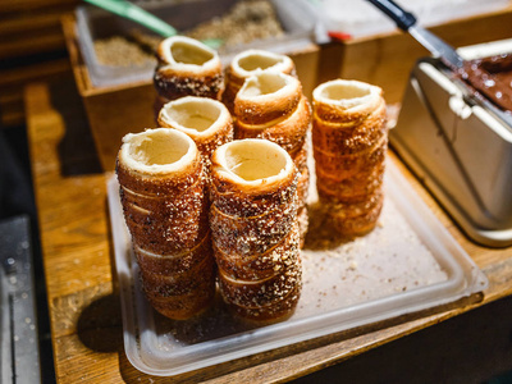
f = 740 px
What's the distance to the golden brown pastry seen at (168, 220) from the camera position?
A) 22.0 in
B) 43.8 in
C) 87.3 in

A

how far past the spot at (199, 187) is the spot at (506, 304), depth-wise
A) 4.7 in
B) 6.9 in
C) 3.3 in
D) 10.1 in

A

What distance is the spot at (443, 251) from the camera at?
A) 7.8 in
B) 11.8 in
C) 17.9 in
D) 27.3 in

D

Is it the case that the white plastic tray is closer to the camera than the pastry hollow opening seen at (158, 150)?
A) Yes
B) No

B

